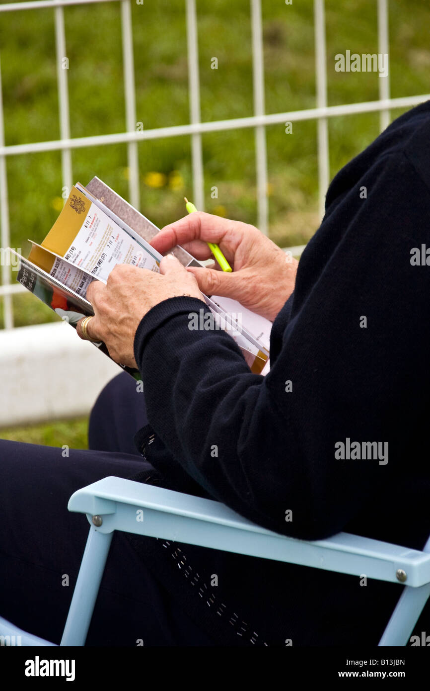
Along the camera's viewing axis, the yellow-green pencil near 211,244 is 1.31 m out.
